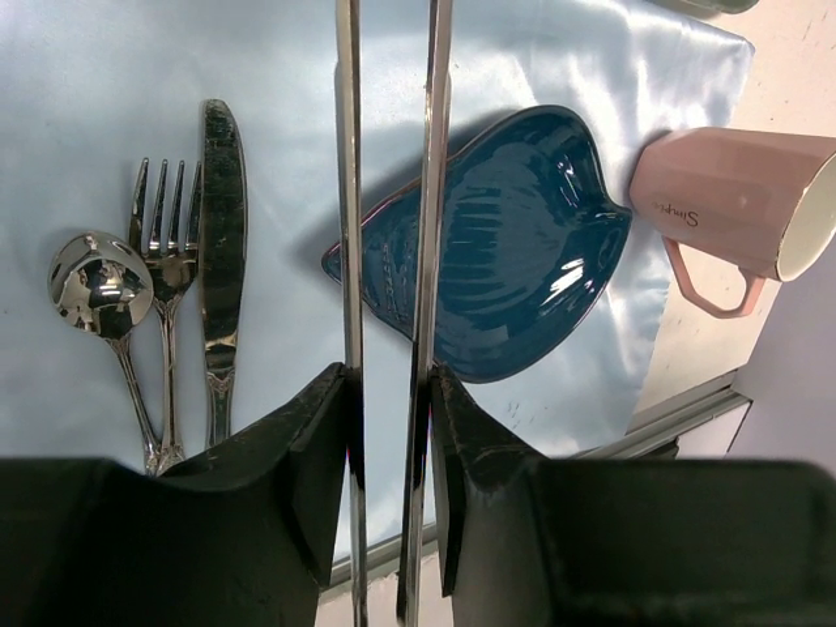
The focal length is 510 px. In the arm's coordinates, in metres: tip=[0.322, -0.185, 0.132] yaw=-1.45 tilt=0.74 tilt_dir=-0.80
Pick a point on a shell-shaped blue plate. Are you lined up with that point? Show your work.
Shell-shaped blue plate: pixel (536, 231)
Going straight down, the gripper lands at: (250, 263)
Offset right in the image ≈ 0.162 m
Offset up in the image ≈ -0.008 m, ignoring height (the point only appears above the landing spot because of the viewpoint)
Image right, in the arm's axes = (cos(yaw), sin(yaw)) = (cos(-1.45), sin(-1.45)) = (0.121, -0.993)
Image up, in the arm's axes = (-sin(yaw), cos(yaw)) = (0.993, 0.121)
Move = offset right × image right + offset up × image up = 0.162 × (0.121, -0.993) + (-0.008) × (0.993, 0.121) = (0.012, -0.162) m
Goal = tip + move = (0.322, -0.185) + (0.012, -0.162) = (0.334, -0.347) m
Distance to move = √(0.012² + (-0.162)²) = 0.162 m
Lined up (within 0.02 m)? 0.162 ≥ 0.02, so no
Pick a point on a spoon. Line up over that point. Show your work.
Spoon: pixel (99, 280)
Going straight down, the gripper lands at: (250, 263)
Offset right in the image ≈ -0.061 m
Offset up in the image ≈ 0.013 m, ignoring height (the point only appears below the landing spot because of the viewpoint)
Image right, in the arm's axes = (cos(yaw), sin(yaw)) = (cos(-1.45), sin(-1.45)) = (0.121, -0.993)
Image up, in the arm's axes = (-sin(yaw), cos(yaw)) = (0.993, 0.121)
Move = offset right × image right + offset up × image up = -0.061 × (0.121, -0.993) + 0.013 × (0.993, 0.121) = (0.006, 0.062) m
Goal = tip + move = (0.322, -0.185) + (0.006, 0.062) = (0.328, -0.123) m
Distance to move = √(0.006² + 0.062²) = 0.062 m
Lined up to begin with (within 0.02 m)? 0.062 ≥ 0.02, so no
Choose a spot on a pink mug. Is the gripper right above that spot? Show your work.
Pink mug: pixel (747, 196)
Going straight down, the gripper lands at: (250, 263)
Offset right in the image ≈ 0.262 m
Offset up in the image ≈ 0.012 m
Image right, in the arm's axes = (cos(yaw), sin(yaw)) = (cos(-1.45), sin(-1.45)) = (0.121, -0.993)
Image up, in the arm's axes = (-sin(yaw), cos(yaw)) = (0.993, 0.121)
Move = offset right × image right + offset up × image up = 0.262 × (0.121, -0.993) + 0.012 × (0.993, 0.121) = (0.044, -0.259) m
Goal = tip + move = (0.322, -0.185) + (0.044, -0.259) = (0.366, -0.444) m
Distance to move = √(0.044² + (-0.259)²) = 0.263 m
Lined up (within 0.02 m)? 0.263 ≥ 0.02, so no
